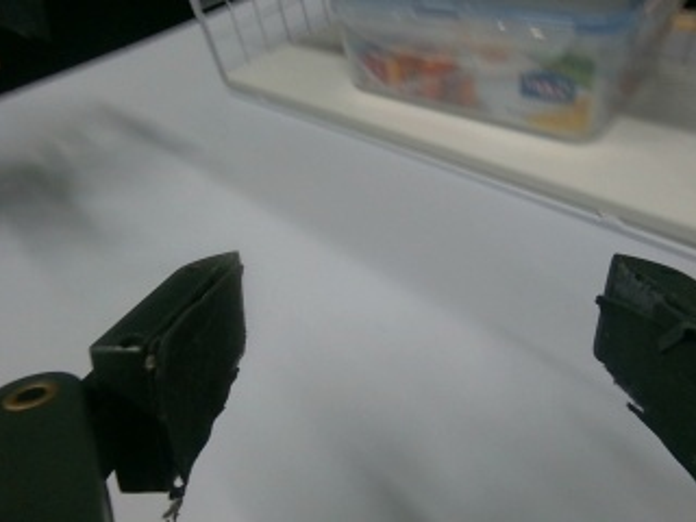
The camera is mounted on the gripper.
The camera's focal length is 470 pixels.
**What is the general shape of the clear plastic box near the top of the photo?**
Rectangular with rounded corners

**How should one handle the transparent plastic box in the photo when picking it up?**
Grip it gently by its opposite sides and keep it level while lifting.

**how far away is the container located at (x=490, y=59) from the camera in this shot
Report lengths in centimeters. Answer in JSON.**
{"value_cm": 25.0}

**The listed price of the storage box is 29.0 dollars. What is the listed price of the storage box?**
29.0 dollars

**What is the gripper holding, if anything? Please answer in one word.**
Nothing

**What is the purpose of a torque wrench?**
A torque wrench is used to tighten fasteners to a specified torque.

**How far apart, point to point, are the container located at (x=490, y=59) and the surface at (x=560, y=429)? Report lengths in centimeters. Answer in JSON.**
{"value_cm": 19.0}

